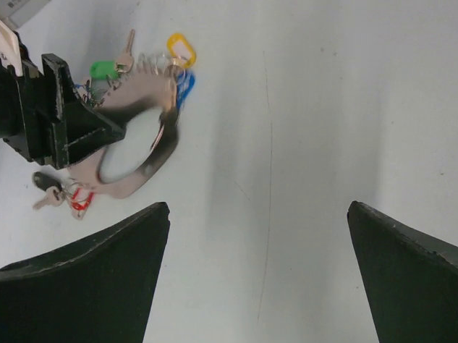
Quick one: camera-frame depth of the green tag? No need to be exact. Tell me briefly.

It's about 15 inches away.

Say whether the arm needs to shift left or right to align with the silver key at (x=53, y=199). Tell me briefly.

I'd say left.

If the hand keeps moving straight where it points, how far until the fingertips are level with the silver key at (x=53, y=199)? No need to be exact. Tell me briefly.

5 inches along the approach axis.

